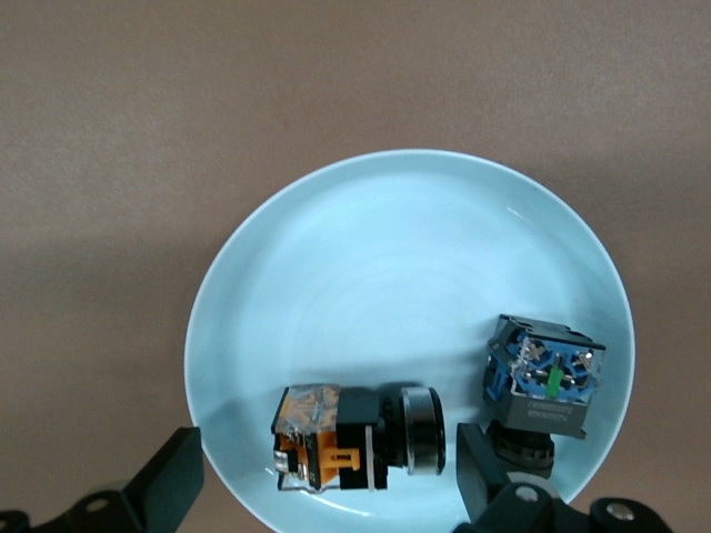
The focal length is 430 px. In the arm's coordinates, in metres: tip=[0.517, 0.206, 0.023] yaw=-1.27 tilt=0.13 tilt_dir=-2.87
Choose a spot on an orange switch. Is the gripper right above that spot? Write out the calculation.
Orange switch: pixel (346, 439)
Going straight down, the gripper lands at: (332, 434)
Offset right in the picture ≈ 0.005 m
Offset up in the picture ≈ -0.001 m
Picture right, in the arm's axes = (cos(yaw), sin(yaw)) = (cos(-1.27), sin(-1.27)) = (0.296, -0.955)
Picture up, in the arm's axes = (-sin(yaw), cos(yaw)) = (0.955, 0.296)
Move = offset right × picture right + offset up × picture up = 0.005 × (0.296, -0.955) + (-0.001) × (0.955, 0.296) = (0.001, -0.005) m
Target = tip + move = (0.517, 0.206) + (0.001, -0.005) = (0.518, 0.201) m
Distance to move = √(0.001² + (-0.005)²) = 0.005 m
Lined up (within 0.02 m)? 0.005 < 0.02, so yes
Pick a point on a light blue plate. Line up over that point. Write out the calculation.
Light blue plate: pixel (389, 255)
Going straight down, the gripper lands at: (332, 434)
Offset right in the picture ≈ 0.024 m
Offset up in the picture ≈ 0.063 m
Picture right, in the arm's axes = (cos(yaw), sin(yaw)) = (cos(-1.27), sin(-1.27)) = (0.296, -0.955)
Picture up, in the arm's axes = (-sin(yaw), cos(yaw)) = (0.955, 0.296)
Move = offset right × picture right + offset up × picture up = 0.024 × (0.296, -0.955) + 0.063 × (0.955, 0.296) = (0.067, -0.004) m
Target = tip + move = (0.517, 0.206) + (0.067, -0.004) = (0.584, 0.202) m
Distance to move = √(0.067² + (-0.004)²) = 0.067 m
Lined up to begin with (within 0.02 m)? 0.067 ≥ 0.02, so no
